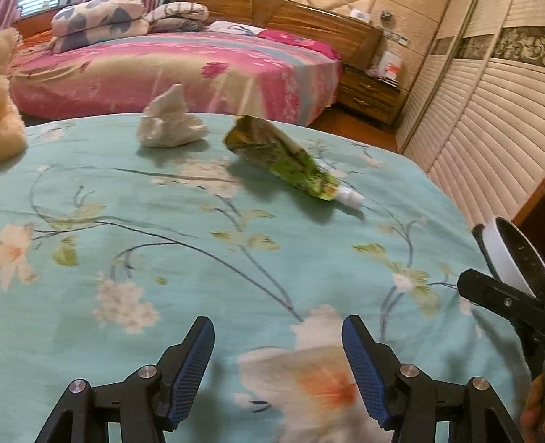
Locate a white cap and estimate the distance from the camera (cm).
x=349, y=197, 25.0 cm
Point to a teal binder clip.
I don't see any teal binder clip in this image.
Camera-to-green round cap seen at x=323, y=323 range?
I don't see the green round cap anywhere in the frame.
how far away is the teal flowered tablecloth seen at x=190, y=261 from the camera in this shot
Approximately 17.2 cm
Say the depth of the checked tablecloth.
No checked tablecloth in view, so I can't say.
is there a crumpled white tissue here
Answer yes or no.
Yes
